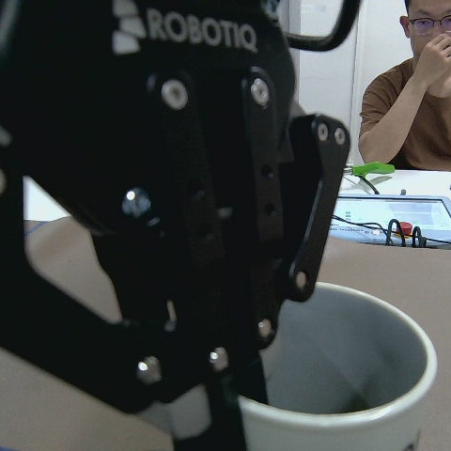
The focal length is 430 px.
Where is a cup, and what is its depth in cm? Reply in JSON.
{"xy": [349, 365], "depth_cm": 16.7}
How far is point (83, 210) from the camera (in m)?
0.098
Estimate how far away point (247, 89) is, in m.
0.112
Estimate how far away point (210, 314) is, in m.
0.119
